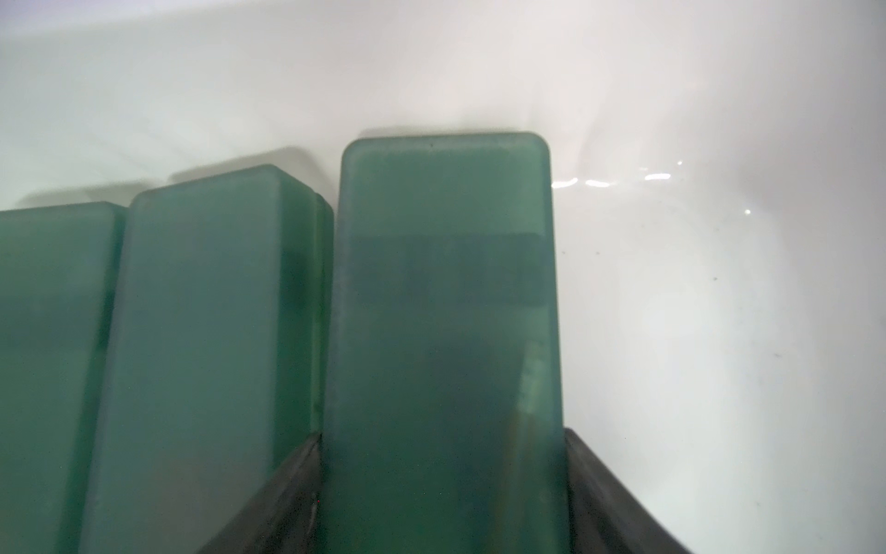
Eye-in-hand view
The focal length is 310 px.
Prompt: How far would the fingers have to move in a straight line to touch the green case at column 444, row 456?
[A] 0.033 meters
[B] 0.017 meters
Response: B

